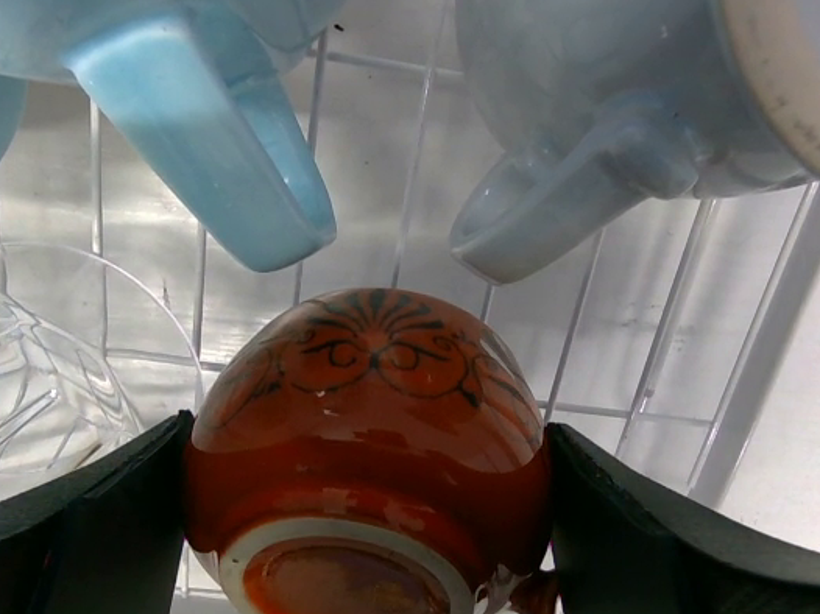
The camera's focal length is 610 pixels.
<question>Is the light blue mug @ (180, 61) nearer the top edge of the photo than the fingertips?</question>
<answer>Yes</answer>
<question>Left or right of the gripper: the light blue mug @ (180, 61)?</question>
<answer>Left</answer>
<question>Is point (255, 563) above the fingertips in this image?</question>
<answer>No</answer>
